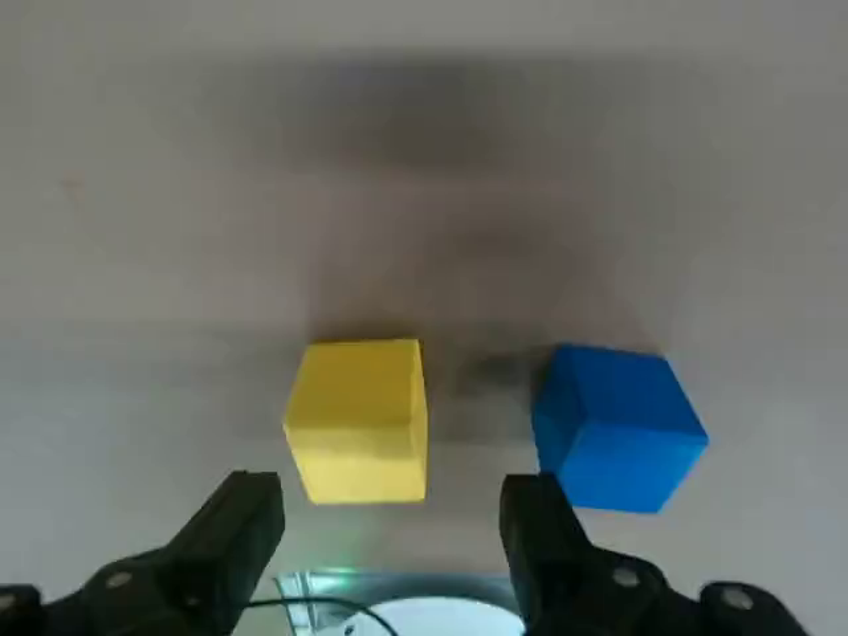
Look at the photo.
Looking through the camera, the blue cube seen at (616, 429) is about 18.3 cm away.
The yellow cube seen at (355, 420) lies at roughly 18.2 cm from the camera.
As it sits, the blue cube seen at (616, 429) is 5.0 cm tall.
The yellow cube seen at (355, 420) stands 5.0 cm high.
